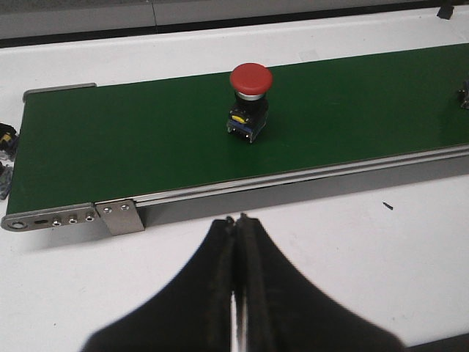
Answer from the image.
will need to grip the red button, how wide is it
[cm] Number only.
3.8
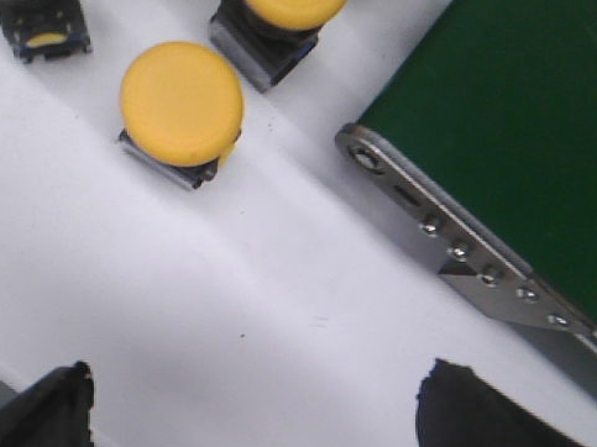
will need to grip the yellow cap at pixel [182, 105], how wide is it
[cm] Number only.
3.7
